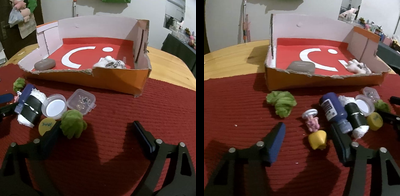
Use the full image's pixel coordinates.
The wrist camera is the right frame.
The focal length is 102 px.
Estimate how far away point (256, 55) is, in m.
0.246
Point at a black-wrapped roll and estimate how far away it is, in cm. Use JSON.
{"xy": [354, 116], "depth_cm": 12.1}
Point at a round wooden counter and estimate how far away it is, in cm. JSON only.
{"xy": [224, 57], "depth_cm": 23.7}
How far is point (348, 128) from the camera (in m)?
0.112
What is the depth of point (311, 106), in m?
0.150
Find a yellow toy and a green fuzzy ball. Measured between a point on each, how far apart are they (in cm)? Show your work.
Yellow toy: pixel (317, 139), depth ≈ 10.2 cm
Green fuzzy ball: pixel (281, 103), depth ≈ 11.8 cm
Offset in the image plane ≈ 5.6 cm
Depth offset = 11.8 - 10.2 = 1.6 cm
Total distance = √(offset in the image plane² + depth offset²) = √(5.6² + 1.6²) = 5.8 cm
